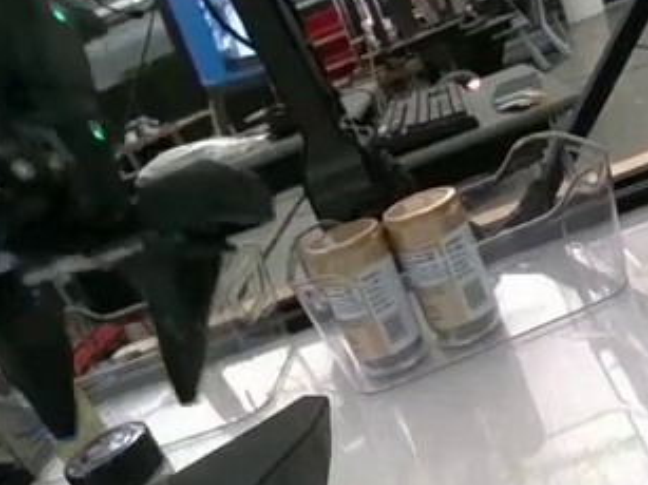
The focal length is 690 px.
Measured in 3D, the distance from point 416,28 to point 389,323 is 3532 millimeters.
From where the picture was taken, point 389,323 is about 514 millimeters away.
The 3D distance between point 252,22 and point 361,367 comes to 297 millimeters.
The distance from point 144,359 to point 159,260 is 464 millimeters.
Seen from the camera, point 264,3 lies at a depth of 586 millimeters.
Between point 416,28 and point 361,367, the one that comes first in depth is point 361,367.
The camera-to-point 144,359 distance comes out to 749 millimeters.
